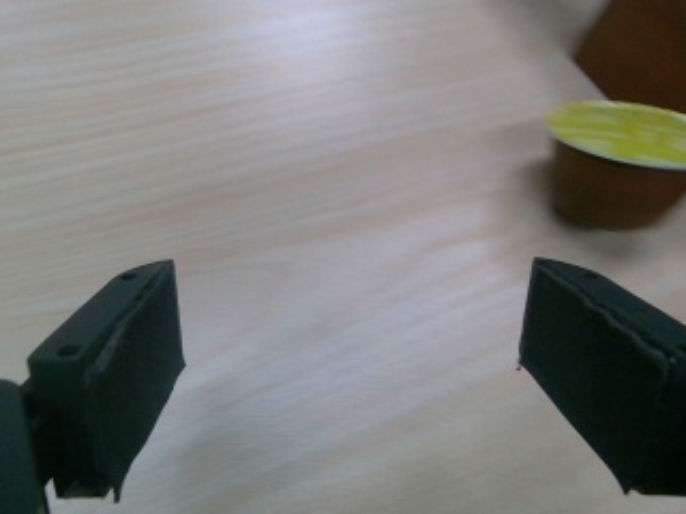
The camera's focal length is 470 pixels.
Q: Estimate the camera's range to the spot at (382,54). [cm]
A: I'd estimate 21 centimeters.
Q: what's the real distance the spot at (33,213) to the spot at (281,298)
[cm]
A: 9 centimeters
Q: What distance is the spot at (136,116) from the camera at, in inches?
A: Looks like 7 inches.
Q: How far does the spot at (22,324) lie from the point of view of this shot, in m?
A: The camera is 0.13 meters from the spot at (22,324).
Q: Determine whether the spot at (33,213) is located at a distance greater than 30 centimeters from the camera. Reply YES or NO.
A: NO
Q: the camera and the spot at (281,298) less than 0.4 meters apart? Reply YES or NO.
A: YES
